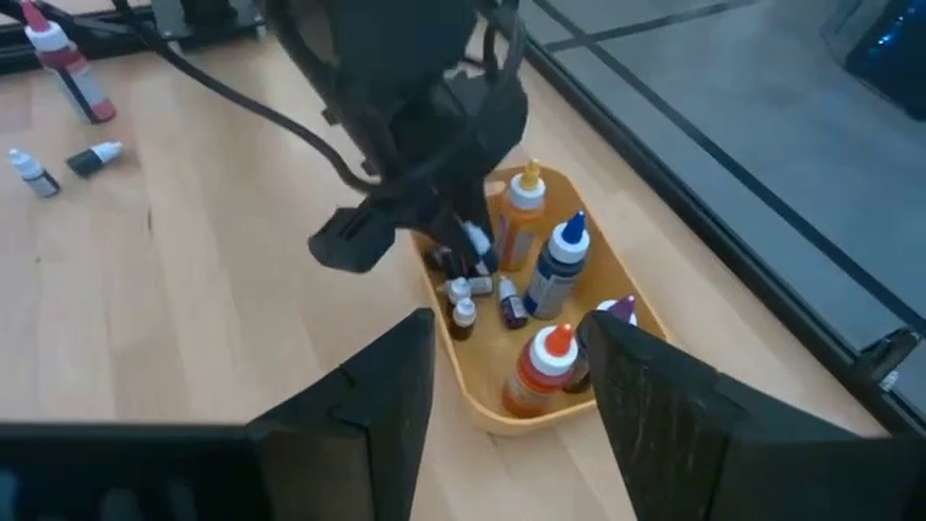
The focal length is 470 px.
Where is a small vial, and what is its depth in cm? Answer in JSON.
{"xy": [465, 310], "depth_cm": 35.8}
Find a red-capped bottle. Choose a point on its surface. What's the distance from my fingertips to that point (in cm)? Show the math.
Where the fingertips would meet: pixel (506, 338), depth ~ 10.9 cm
Red-capped bottle: pixel (62, 60), depth ~ 44.8 cm
Ahead = object depth - fingertip depth = 44.8 - 10.9 = 33.9 cm
Right of the fingertips ~ -39.6 cm
Down from the fingertips ~ -21.0 cm
Straight-line distance = sqrt(ahead**2 + right**2 + down**2) = sqrt(33.9**2 + (-39.6)**2 + (-21.0)**2) = 56.2 cm
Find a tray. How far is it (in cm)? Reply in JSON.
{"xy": [483, 355], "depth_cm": 38.1}
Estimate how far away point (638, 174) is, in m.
0.521
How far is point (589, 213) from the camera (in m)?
0.376
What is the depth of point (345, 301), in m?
0.402
